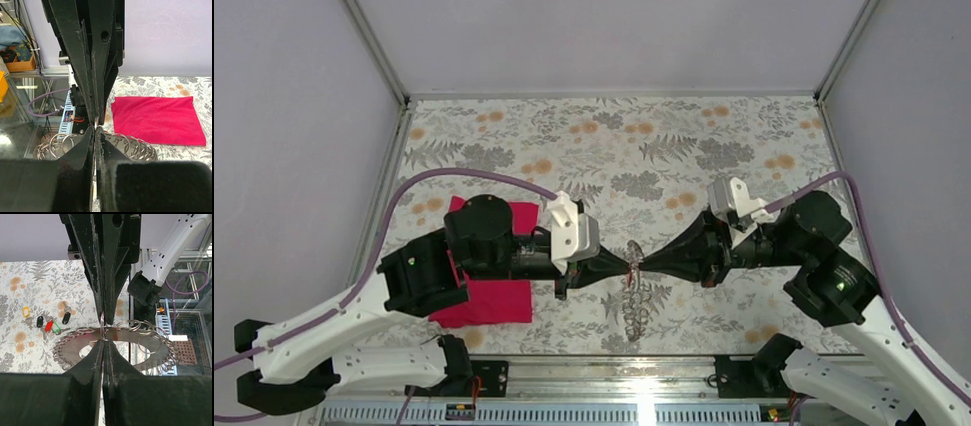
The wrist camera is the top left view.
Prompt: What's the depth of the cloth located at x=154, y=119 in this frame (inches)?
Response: 23.7

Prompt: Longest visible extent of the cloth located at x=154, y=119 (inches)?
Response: 11.7

